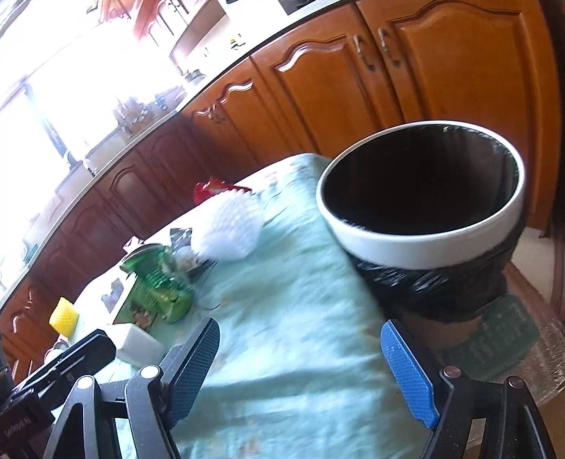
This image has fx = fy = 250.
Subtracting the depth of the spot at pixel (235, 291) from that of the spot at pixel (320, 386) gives -9.8 cm.
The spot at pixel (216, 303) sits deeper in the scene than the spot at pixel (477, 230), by 10.4 cm.
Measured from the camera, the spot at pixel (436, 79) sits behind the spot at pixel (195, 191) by 8.5 cm.
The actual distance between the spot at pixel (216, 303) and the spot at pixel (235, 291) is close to 2.3 cm.
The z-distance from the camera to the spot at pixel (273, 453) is 9.5 cm.
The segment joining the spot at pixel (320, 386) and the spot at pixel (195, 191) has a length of 28.4 cm.
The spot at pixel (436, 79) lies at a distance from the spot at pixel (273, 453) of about 66.1 cm.
